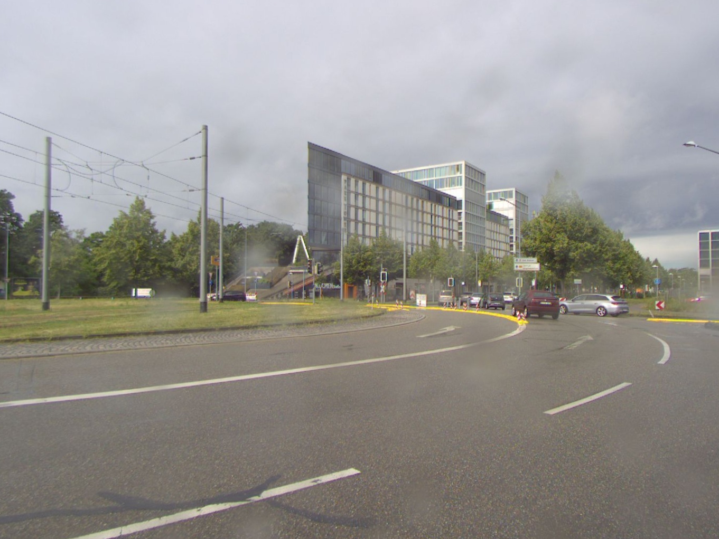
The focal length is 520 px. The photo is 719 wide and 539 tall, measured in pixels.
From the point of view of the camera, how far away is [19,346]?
33.8ft

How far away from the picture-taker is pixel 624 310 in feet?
116

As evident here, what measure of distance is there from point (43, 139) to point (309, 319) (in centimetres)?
1897

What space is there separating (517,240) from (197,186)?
48.0m

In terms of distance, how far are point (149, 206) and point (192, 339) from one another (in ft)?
211

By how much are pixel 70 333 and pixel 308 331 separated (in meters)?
5.94

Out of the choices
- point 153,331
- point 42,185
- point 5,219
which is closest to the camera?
point 153,331

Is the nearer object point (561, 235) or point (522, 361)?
point (522, 361)

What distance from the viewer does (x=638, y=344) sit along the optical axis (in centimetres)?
1291

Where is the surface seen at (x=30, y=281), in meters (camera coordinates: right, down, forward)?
(-49.94, 1.75, 78.42)

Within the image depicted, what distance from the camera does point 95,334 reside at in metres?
12.1

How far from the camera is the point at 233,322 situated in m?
15.4

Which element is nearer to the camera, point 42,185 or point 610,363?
point 610,363

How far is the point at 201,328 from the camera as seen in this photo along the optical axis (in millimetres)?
14224

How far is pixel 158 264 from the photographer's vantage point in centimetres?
6851

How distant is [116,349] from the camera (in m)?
10.6

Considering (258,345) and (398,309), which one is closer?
(258,345)

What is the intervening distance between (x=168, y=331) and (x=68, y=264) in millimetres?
61212

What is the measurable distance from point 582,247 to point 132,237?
176 ft

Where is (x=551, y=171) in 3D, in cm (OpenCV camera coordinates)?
(2266, -1101, 6153)

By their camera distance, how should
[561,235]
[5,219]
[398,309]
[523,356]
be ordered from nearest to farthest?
[523,356], [398,309], [561,235], [5,219]

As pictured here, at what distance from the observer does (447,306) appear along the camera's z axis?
3876cm

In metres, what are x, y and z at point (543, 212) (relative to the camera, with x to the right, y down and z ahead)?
(20.73, -6.18, 58.83)
